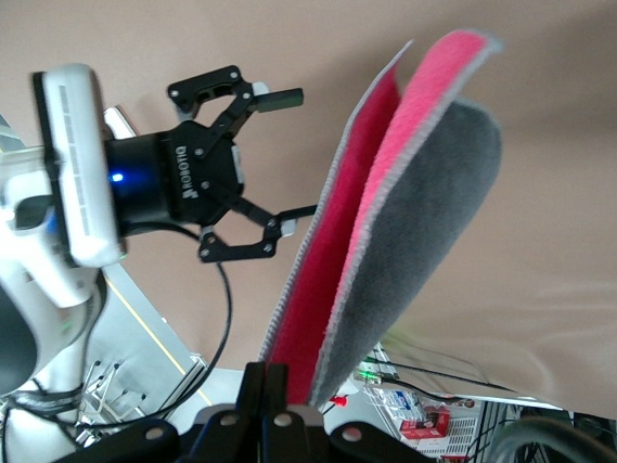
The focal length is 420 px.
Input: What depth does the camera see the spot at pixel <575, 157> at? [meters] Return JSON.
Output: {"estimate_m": 0.529}
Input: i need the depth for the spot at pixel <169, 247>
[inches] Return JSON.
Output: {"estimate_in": 43.7}
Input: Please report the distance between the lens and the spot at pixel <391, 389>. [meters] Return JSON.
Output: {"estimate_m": 1.024}
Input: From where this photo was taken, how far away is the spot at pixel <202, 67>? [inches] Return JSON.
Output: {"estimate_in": 28.1}
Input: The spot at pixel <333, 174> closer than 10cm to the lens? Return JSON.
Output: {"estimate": false}
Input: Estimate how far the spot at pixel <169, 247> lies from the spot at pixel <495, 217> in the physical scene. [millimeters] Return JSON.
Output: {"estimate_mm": 809}
